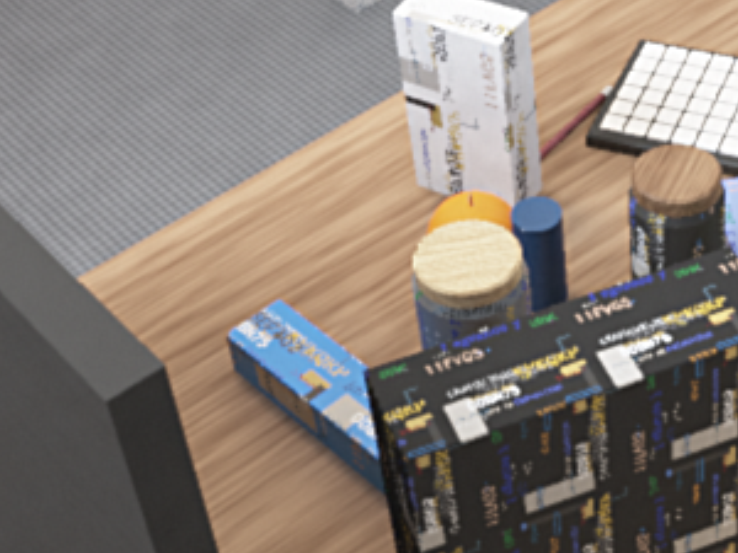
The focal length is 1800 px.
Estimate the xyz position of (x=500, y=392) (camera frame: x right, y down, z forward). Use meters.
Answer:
(0.059, 0.052, 0.814)

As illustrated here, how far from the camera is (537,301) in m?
1.253

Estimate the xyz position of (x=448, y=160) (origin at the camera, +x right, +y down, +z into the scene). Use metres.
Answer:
(0.059, -0.086, 1.335)

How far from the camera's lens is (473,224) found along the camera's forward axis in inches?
44.77

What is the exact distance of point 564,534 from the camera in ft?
2.835

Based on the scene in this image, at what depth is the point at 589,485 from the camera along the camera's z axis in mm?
846

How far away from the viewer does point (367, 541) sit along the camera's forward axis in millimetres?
1138

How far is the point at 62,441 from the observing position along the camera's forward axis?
0.593 meters

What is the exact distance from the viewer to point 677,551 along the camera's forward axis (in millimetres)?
905

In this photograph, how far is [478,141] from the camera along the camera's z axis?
130.0cm

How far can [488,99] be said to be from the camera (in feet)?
4.149
